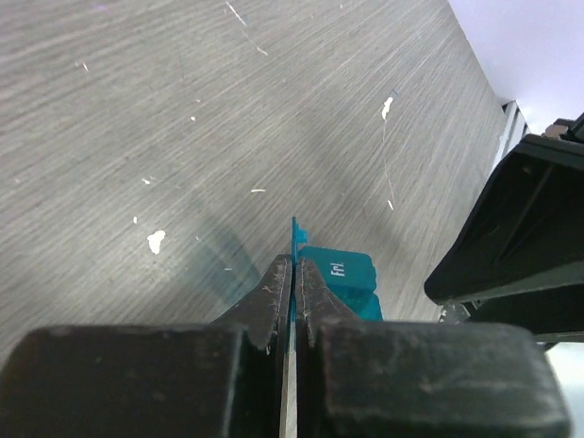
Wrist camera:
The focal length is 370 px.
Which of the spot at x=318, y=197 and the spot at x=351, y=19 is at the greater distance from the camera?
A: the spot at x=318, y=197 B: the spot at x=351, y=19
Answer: B
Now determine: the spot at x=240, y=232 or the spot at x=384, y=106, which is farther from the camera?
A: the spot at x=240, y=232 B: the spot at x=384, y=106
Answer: B
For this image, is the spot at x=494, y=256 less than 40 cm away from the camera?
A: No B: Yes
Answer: B
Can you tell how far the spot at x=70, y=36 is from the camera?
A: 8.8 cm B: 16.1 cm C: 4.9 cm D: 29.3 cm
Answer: B
